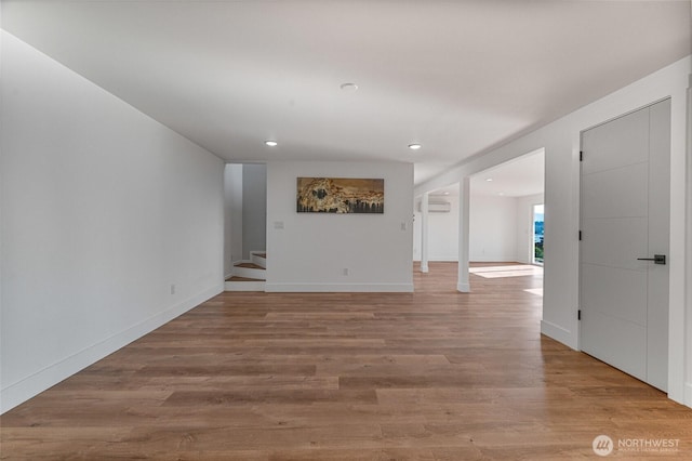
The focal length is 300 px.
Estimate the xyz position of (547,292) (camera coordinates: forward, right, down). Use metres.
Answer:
(3.57, 2.38, 0.73)

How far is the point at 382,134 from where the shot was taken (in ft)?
13.1

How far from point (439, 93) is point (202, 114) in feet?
8.16

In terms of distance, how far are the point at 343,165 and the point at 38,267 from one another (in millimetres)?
4474

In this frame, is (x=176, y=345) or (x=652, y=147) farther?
(x=176, y=345)

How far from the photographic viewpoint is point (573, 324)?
3.16 meters

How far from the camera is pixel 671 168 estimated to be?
2266 mm

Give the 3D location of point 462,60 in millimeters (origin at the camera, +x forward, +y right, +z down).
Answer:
(2174, 836, -1225)

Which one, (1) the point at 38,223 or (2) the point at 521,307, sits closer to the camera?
(1) the point at 38,223

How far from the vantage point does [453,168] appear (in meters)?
6.36

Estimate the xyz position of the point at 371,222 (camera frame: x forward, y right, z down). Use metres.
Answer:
(5.82, 0.49, -0.16)

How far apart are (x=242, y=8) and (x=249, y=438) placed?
7.97 ft

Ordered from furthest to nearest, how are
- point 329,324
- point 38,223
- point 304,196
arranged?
1. point 304,196
2. point 329,324
3. point 38,223

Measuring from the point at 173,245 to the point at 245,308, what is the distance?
136cm

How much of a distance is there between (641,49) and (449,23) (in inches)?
56.2

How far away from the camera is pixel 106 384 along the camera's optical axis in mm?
2303

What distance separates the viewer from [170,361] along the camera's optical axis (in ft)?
8.87

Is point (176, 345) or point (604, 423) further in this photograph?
point (176, 345)

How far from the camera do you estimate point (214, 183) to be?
5.36 m

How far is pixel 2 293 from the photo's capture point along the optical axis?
6.30ft

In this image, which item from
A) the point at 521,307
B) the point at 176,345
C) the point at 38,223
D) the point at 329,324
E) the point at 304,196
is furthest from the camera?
the point at 304,196

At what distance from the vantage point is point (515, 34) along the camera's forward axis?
187cm

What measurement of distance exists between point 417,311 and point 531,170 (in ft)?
14.0
